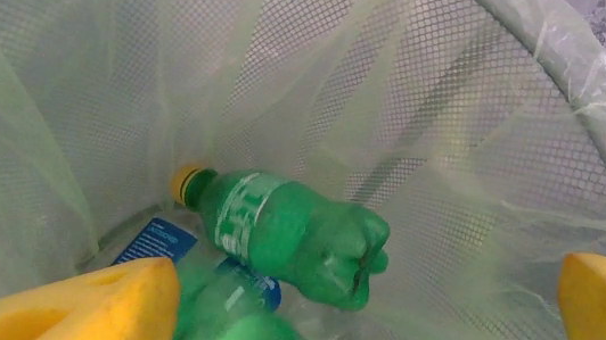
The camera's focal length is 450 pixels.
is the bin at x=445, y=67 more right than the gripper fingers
Yes.
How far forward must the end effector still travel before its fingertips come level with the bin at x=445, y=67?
Approximately 13.6 cm.
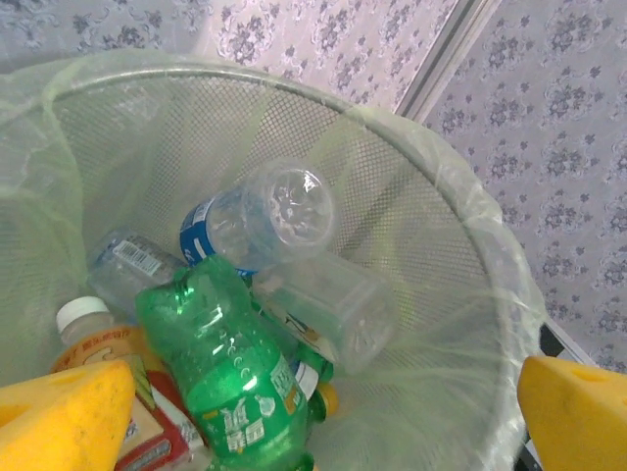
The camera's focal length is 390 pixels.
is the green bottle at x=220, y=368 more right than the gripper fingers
No.
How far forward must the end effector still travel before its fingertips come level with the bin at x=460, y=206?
Approximately 14.3 cm.
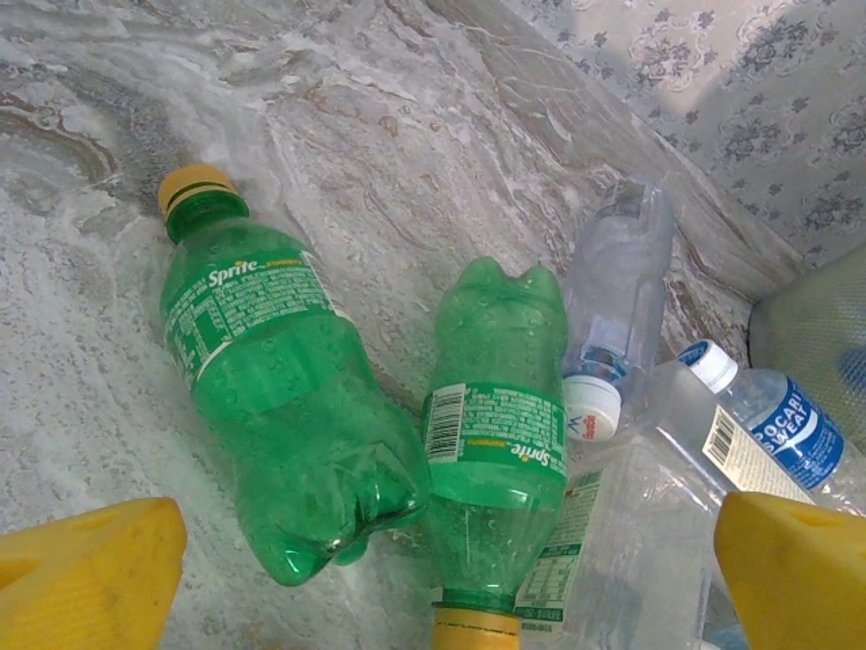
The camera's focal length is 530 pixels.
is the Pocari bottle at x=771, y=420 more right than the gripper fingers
Yes.
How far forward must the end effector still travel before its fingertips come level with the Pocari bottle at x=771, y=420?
Approximately 16.6 cm.
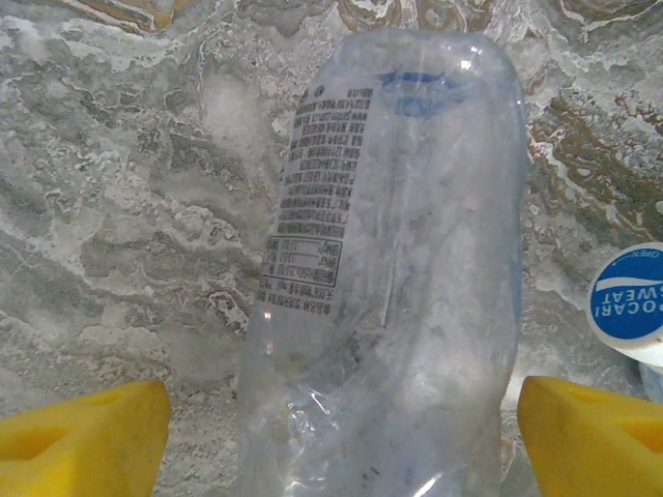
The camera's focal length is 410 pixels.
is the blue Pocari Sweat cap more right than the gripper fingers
Yes.
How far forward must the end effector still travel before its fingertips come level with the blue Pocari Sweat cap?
Approximately 2.1 cm.
